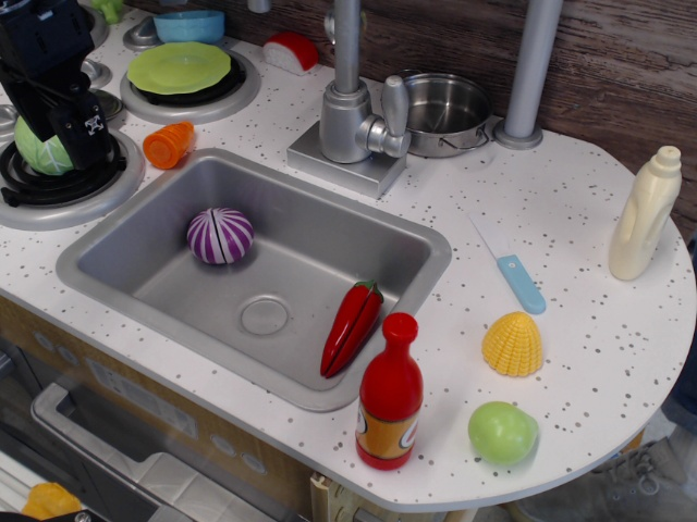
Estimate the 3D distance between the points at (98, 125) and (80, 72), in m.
0.033
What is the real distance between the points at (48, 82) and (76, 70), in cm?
1.8
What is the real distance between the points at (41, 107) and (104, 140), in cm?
5.7
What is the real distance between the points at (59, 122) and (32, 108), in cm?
6.5
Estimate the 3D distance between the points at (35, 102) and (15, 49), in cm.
7.0
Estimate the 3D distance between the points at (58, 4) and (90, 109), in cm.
6.1
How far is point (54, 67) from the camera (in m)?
0.403
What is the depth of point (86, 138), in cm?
43.0
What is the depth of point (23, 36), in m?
0.381
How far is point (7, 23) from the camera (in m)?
0.370
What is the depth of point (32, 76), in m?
0.397
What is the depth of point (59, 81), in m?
0.394
